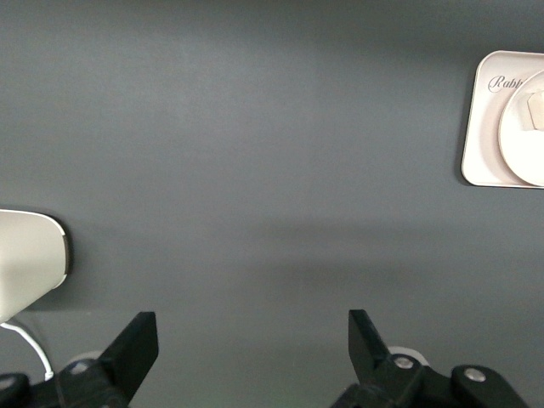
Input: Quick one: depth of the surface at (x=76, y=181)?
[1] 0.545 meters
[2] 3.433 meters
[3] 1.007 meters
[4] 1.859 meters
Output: 1
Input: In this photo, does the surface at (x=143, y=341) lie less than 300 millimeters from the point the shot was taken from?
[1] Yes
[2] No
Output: 1
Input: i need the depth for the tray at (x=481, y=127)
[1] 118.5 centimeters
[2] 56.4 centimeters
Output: 2
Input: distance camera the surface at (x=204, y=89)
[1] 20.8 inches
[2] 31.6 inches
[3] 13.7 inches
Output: 1
